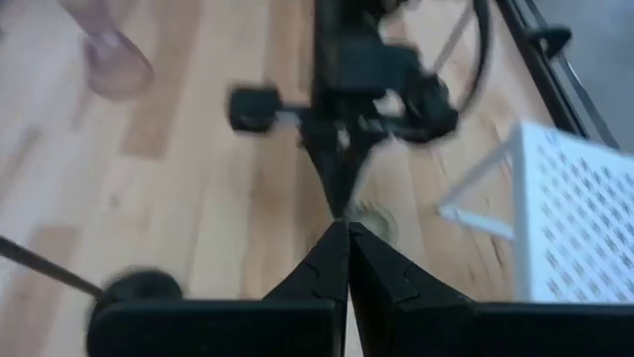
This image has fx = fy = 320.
The point at (356, 96) or the point at (356, 250): which one is nearer the camera? Answer in JSON.
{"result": "point at (356, 250)"}

Compare the depth of the point at (350, 145) and the point at (49, 200); which is closer to the camera? Answer in JSON.
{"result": "point at (350, 145)"}

I want to know how far the point at (49, 200) is from the point at (544, 172). (in metres) Answer in JSON.
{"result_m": 0.398}

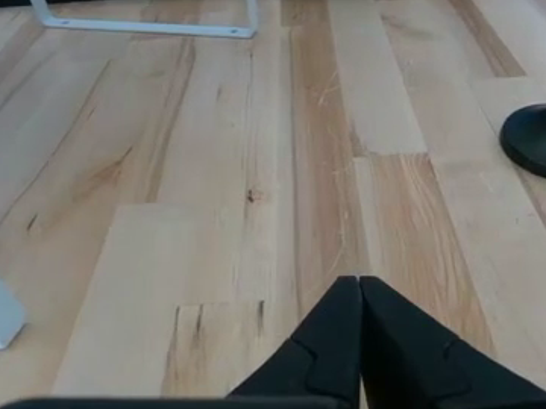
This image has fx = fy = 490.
The point at (273, 76) or the point at (495, 208): which one is nearer the camera? Answer in JSON.
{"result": "point at (495, 208)"}

Compare the depth of the point at (354, 14) and the point at (199, 209); which is closer to the camera? Answer in JSON.
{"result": "point at (199, 209)"}

I want to know how far the point at (354, 14) is from the point at (199, 209). (in metres) Answer in JSON.
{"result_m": 0.264}

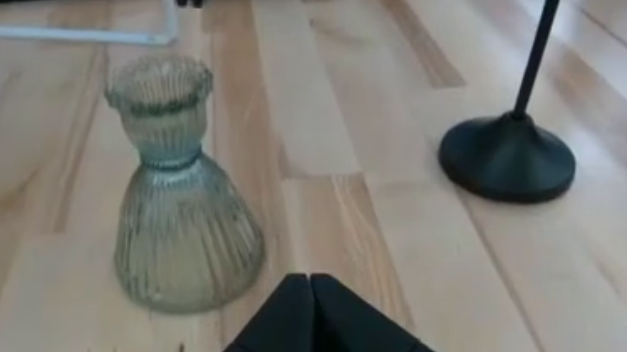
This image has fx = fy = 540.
The point at (342, 42) or the point at (351, 253): which one is nearer the camera? Answer in JSON.
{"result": "point at (351, 253)"}

Compare the depth of the point at (212, 274) and the point at (473, 37); which is closer to the camera? Answer in JSON.
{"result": "point at (212, 274)"}

I want to know how far the point at (342, 42) is from the point at (212, 274). (in metres) Answer in JSON.
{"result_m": 0.250}

